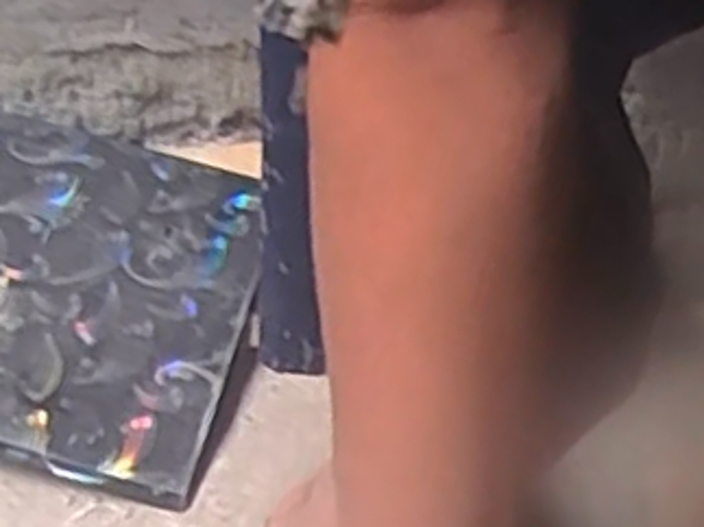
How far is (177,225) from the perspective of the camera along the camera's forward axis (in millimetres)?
704

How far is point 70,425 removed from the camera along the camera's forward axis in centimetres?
62.4

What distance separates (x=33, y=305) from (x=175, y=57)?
0.202 m

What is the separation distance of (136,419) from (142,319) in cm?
5.9

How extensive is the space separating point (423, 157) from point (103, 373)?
33.7 centimetres

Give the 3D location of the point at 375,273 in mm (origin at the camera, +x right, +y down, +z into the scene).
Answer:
(7, 3, 347)

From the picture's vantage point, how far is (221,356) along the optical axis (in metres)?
0.658

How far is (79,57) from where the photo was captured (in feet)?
2.541

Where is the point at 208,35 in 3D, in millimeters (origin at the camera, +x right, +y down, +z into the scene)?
(-90, -142, 776)

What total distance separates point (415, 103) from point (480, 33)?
0.030m

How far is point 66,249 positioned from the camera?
687 mm

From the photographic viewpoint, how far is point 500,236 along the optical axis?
13.80 inches

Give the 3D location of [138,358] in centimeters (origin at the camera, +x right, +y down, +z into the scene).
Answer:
(-11.1, 4.9, 65.0)

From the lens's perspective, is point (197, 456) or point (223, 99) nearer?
point (197, 456)

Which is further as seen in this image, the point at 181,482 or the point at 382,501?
the point at 181,482

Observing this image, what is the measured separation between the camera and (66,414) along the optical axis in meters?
0.628

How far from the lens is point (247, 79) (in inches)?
31.51

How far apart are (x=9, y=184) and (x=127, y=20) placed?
12.8cm

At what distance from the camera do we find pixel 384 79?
0.356 metres

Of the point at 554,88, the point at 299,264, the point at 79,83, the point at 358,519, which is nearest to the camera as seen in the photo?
the point at 358,519

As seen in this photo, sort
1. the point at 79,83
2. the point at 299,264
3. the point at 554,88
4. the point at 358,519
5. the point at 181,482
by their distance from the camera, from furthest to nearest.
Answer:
the point at 79,83, the point at 181,482, the point at 299,264, the point at 554,88, the point at 358,519

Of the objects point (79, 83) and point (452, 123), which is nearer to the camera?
point (452, 123)

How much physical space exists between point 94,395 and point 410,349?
33.1 centimetres
